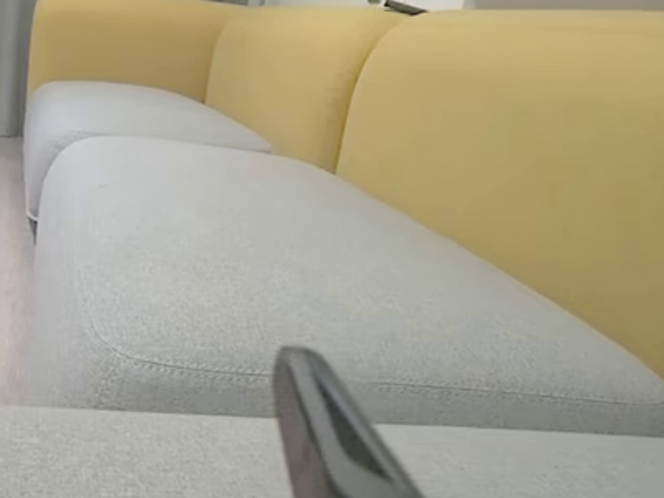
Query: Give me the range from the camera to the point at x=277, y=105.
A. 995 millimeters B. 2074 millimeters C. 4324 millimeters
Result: B.
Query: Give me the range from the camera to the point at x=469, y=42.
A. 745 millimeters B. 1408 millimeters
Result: B.
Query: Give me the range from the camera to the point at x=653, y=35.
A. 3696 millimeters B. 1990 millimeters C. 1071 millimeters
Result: C.
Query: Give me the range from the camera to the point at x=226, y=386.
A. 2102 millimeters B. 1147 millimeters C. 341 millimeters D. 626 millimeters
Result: D.
